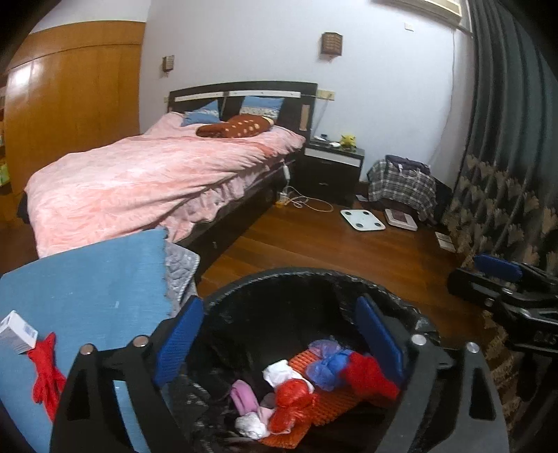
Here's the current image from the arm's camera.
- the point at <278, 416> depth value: 22.3 centimeters
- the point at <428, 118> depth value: 135.2 centimeters
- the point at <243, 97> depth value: 181.8 centimeters
